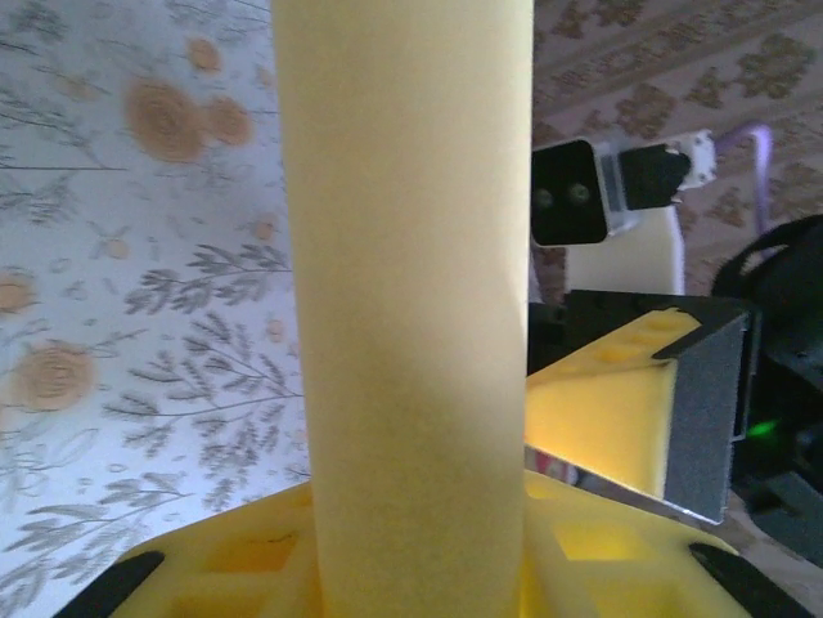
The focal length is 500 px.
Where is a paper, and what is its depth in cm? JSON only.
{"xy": [406, 95], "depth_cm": 4.6}
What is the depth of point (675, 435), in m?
0.120
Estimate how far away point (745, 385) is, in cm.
14.9
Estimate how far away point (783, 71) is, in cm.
53.4
